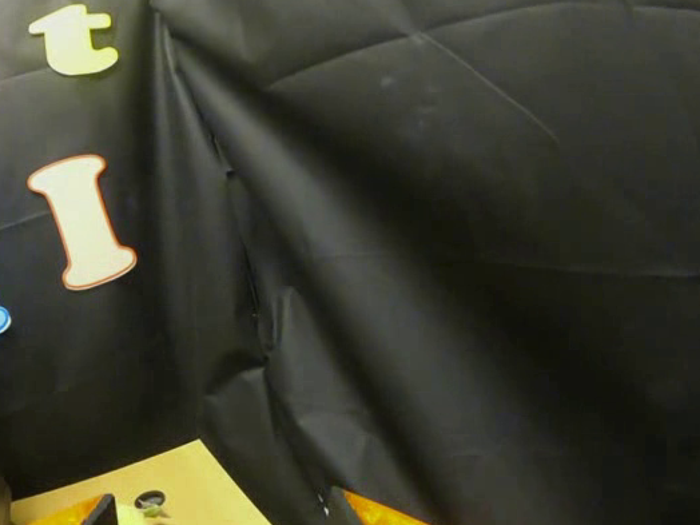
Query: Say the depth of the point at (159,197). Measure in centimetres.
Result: Looks like 88.1 centimetres.
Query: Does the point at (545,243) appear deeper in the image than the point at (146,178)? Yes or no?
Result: No
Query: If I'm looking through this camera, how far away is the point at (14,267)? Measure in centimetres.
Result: Around 61.4 centimetres.
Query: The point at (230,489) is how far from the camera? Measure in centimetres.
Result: Its depth is about 56.4 centimetres.
